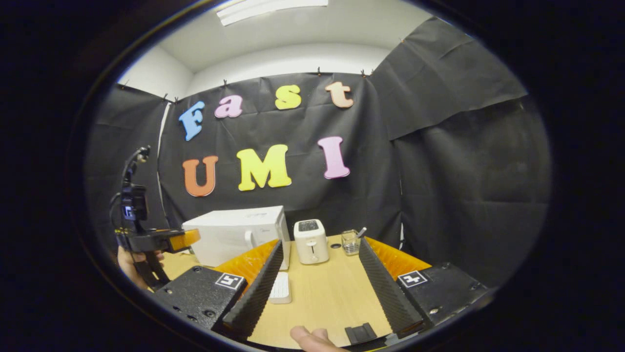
So which is further, the microwave near (239, 234) or the white block near (281, 287)? -> The microwave
Which is at a greater distance from the camera, the spot at (303, 127) or the spot at (329, 283)? -> The spot at (303, 127)
How far is the white block near (281, 287) located from the spot at (316, 89)? -> ~1.360 m
How far is the microwave near (239, 234) to the spot at (329, 283)? -> ~0.369 m
